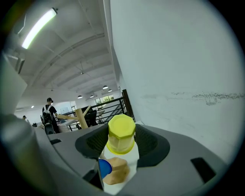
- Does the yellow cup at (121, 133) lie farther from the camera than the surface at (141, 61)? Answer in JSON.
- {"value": false}
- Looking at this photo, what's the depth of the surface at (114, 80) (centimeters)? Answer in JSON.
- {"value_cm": 476.2}
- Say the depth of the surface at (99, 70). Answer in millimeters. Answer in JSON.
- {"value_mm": 3889}
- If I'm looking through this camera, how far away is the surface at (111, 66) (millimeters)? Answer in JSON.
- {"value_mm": 3999}
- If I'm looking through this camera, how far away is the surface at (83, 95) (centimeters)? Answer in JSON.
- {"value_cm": 462.9}
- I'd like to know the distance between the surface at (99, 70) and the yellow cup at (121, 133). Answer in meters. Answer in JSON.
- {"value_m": 4.663}
